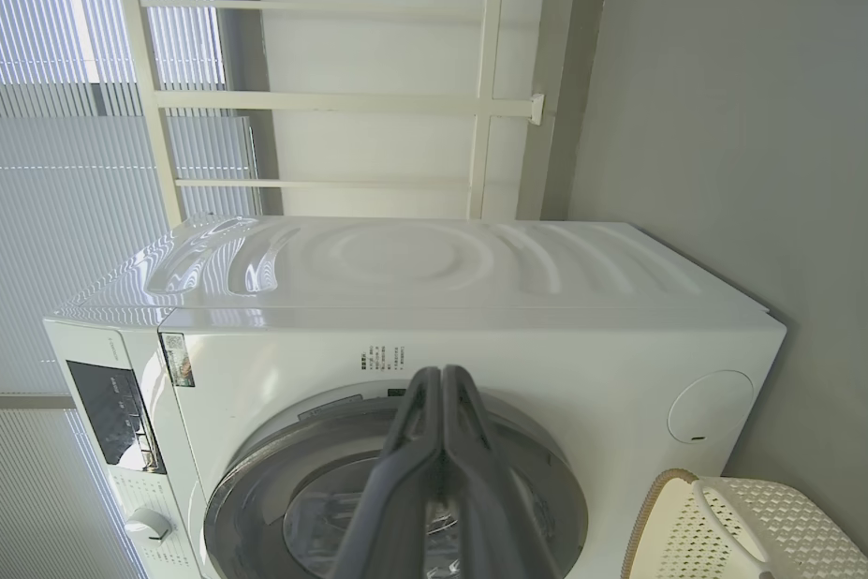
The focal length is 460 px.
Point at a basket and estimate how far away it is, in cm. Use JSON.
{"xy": [811, 549], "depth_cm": 39.0}
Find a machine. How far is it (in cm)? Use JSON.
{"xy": [483, 279], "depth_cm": 53.0}
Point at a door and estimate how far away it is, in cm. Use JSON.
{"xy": [269, 494], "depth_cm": 50.4}
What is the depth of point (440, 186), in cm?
121.5
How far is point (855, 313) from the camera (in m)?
0.429
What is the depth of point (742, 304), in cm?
50.3
